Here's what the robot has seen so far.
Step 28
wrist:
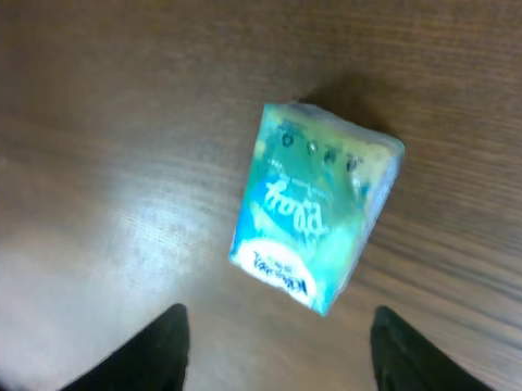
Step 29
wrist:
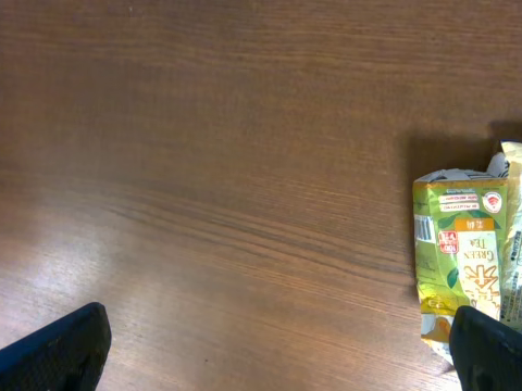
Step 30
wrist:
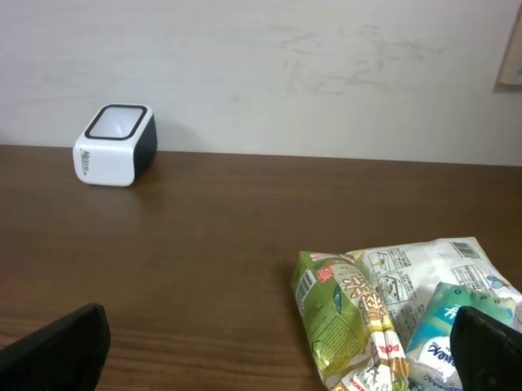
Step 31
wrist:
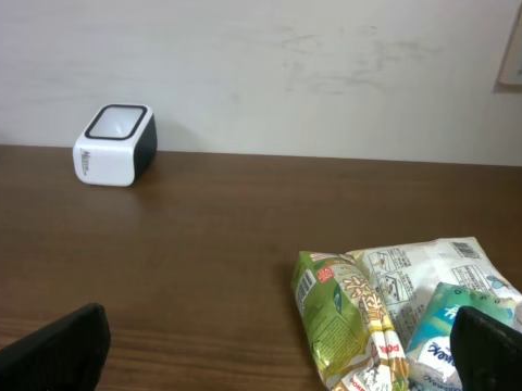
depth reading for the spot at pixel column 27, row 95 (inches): 24.4
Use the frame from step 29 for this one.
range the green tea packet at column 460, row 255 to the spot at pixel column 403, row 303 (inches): 3.6
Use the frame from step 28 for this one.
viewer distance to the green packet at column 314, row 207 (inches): 4.6
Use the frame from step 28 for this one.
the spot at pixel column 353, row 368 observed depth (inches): 6.9
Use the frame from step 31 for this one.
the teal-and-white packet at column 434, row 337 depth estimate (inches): 8.6
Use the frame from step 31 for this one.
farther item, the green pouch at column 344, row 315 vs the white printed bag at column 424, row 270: white printed bag
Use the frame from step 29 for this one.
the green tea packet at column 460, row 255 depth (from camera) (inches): 9.0
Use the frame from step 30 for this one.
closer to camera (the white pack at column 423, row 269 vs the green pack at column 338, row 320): green pack
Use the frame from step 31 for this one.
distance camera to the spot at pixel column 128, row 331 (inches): 11.9
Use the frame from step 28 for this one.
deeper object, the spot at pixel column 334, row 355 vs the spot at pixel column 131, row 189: spot at pixel column 131, row 189
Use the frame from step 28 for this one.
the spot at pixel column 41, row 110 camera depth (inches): 9.7
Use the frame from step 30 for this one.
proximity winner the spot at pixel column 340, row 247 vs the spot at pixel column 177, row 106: spot at pixel column 340, row 247
